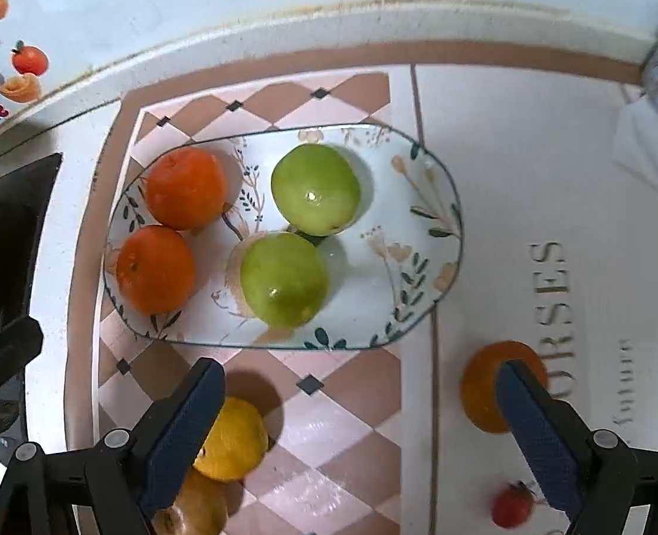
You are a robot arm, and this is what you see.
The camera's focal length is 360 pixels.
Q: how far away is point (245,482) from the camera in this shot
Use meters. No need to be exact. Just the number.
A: 0.23
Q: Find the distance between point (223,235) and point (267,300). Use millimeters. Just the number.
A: 91
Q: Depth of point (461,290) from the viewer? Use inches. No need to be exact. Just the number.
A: 9
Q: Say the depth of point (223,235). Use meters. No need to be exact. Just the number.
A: 0.27
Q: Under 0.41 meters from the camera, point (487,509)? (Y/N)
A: Y.
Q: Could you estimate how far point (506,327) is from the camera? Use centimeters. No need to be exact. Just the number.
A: 22
